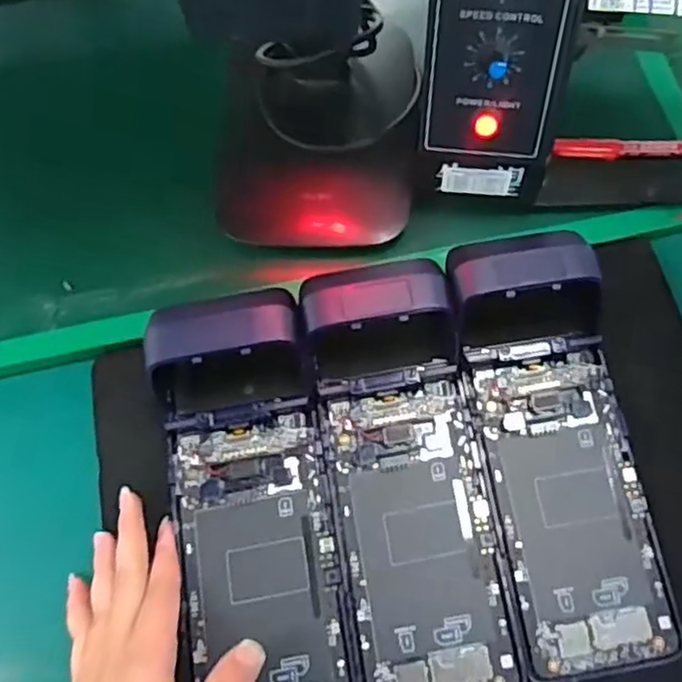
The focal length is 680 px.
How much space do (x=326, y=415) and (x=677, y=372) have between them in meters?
0.203

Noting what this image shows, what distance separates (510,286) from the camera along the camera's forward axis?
34.9cm

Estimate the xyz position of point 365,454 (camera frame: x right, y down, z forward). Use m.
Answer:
(0.013, 0.060, 0.366)

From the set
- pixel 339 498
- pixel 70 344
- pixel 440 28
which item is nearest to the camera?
pixel 440 28

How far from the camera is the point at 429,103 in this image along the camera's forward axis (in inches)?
13.73

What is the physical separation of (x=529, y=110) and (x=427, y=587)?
0.248m

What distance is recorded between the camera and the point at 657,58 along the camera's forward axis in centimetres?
45.3

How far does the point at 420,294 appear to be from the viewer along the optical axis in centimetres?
35.7

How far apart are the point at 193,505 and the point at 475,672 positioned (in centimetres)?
16.2

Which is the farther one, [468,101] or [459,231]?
[459,231]

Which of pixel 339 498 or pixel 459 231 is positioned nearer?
pixel 339 498

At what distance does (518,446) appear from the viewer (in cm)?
36.2

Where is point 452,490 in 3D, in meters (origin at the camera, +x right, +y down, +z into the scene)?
(0.059, 0.078, 0.359)

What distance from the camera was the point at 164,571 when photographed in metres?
0.351

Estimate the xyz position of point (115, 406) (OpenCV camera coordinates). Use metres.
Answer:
(-0.129, 0.037, 0.403)

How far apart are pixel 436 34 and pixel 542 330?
168 millimetres

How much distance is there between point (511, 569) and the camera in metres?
0.344

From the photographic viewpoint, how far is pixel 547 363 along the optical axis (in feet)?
1.234

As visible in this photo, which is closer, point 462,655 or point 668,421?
point 462,655

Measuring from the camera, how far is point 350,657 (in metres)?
0.337

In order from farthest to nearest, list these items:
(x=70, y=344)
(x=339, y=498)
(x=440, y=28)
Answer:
1. (x=70, y=344)
2. (x=339, y=498)
3. (x=440, y=28)

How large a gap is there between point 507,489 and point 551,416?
0.046 m

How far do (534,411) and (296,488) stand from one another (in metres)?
0.134
